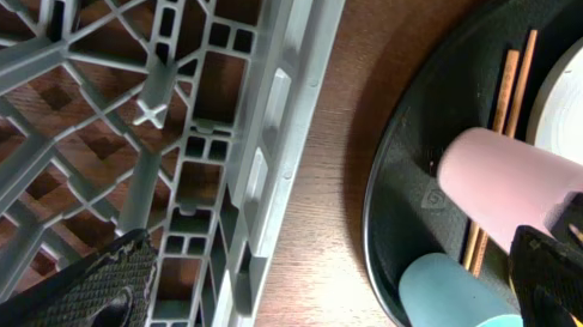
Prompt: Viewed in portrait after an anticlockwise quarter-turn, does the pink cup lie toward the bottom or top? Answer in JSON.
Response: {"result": "top"}

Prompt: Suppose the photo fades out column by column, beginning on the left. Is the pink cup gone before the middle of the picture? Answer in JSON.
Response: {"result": "no"}

